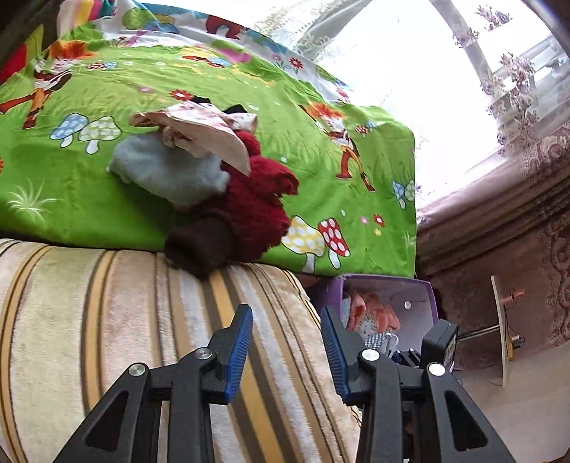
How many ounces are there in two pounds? There are 32 ounces in two pounds.
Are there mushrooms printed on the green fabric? Yes, there are
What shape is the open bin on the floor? Roughly rectangular
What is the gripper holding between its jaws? Nothing
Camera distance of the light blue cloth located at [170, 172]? 0.173m.
